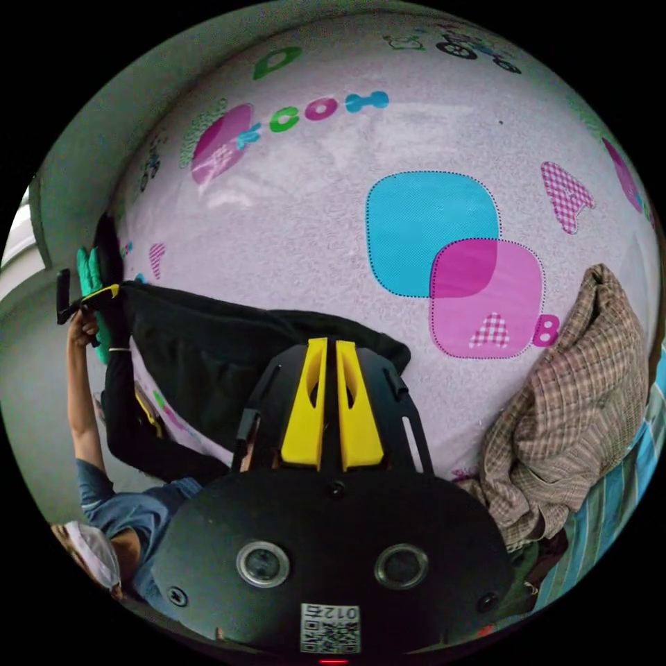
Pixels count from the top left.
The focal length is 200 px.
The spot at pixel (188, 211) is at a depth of 228 mm.
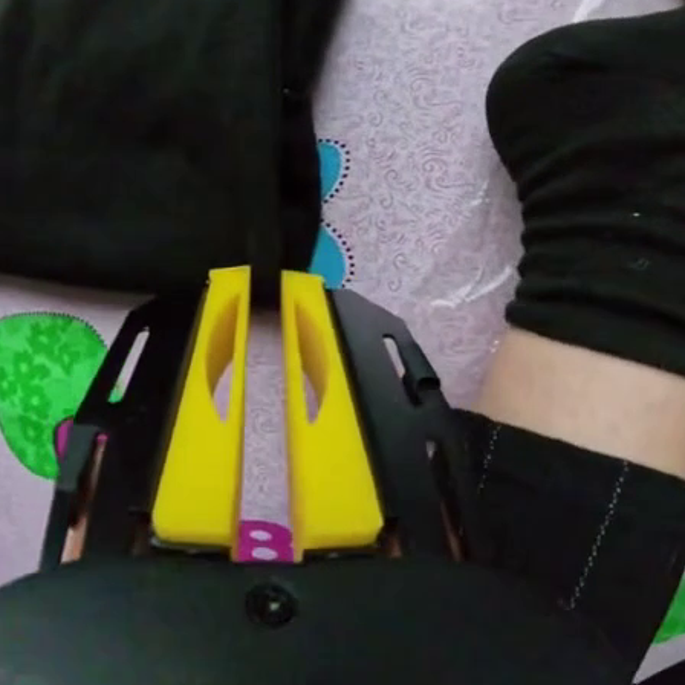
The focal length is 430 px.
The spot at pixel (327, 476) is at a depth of 72 mm.
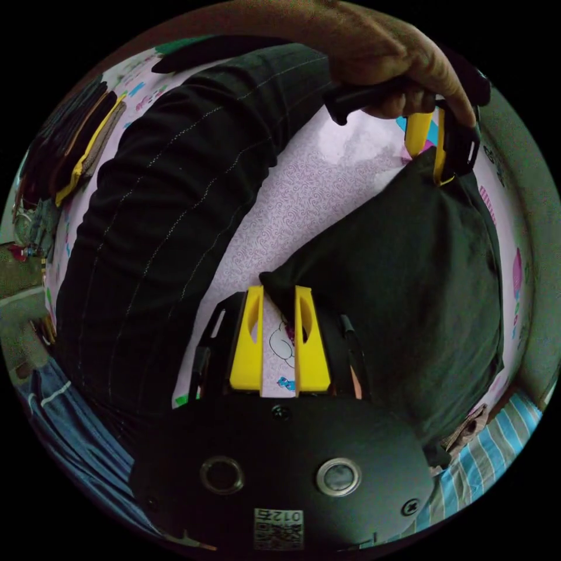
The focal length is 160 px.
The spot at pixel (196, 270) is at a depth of 156 mm.
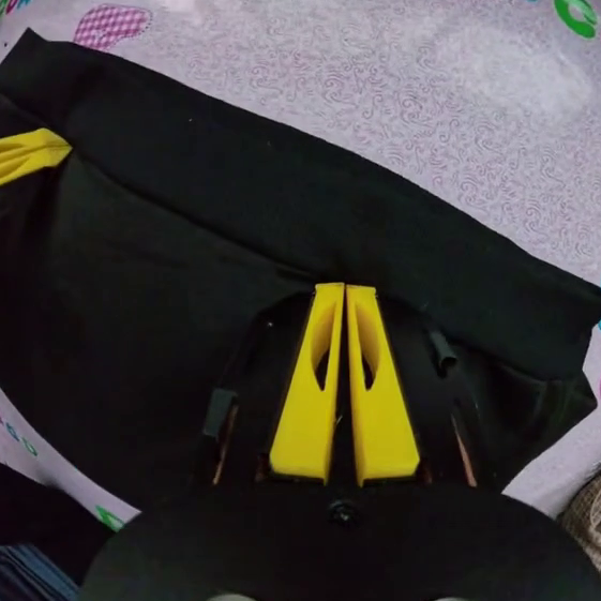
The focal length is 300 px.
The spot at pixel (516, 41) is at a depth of 114 mm.
